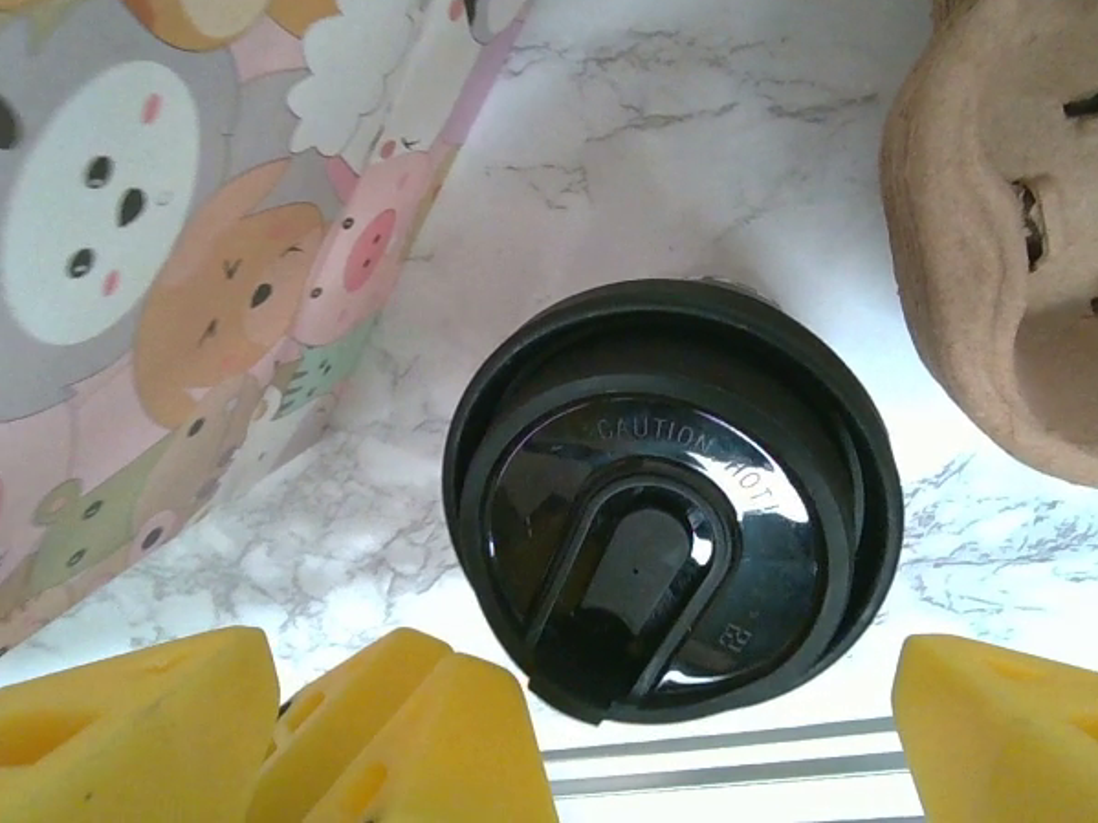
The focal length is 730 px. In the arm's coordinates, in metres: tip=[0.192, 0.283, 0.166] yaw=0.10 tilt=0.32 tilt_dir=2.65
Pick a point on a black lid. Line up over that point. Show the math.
Black lid: at (673, 497)
Where the gripper would land: (640, 539)
Error right in the picture ≈ 0.006 m
Error up in the picture ≈ 0.007 m
Picture right, in the arm's axes = (cos(yaw), sin(yaw)) = (cos(0.10), sin(0.10)) = (0.995, 0.100)
Picture up, in the arm's axes = (-sin(yaw), cos(yaw)) = (-0.100, 0.995)
Move = error right × picture right + error up × picture up = 0.006 × (0.995, 0.100) + 0.007 × (-0.100, 0.995) = (0.005, 0.008) m
Target = tip + move = (0.192, 0.283) + (0.005, 0.008) = (0.197, 0.291) m
Distance to move = √(0.005² + 0.008²) = 0.009 m
Lined up before moving (within 0.02 m)? 0.009 < 0.02, so yes
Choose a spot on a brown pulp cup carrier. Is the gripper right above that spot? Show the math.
Brown pulp cup carrier: at (1027, 136)
Where the gripper would land: (640, 539)
Error right in the picture ≈ 0.072 m
Error up in the picture ≈ 0.070 m
Picture right, in the arm's axes = (cos(yaw), sin(yaw)) = (cos(0.10), sin(0.10)) = (0.995, 0.100)
Picture up, in the arm's axes = (-sin(yaw), cos(yaw)) = (-0.100, 0.995)
Move = error right × picture right + error up × picture up = 0.072 × (0.995, 0.100) + 0.070 × (-0.100, 0.995) = (0.065, 0.077) m
Target = tip + move = (0.192, 0.283) + (0.065, 0.077) = (0.257, 0.360) m
Distance to move = √(0.065² + 0.077²) = 0.101 m
Lined up (within 0.02 m)? 0.101 ≥ 0.02, so no
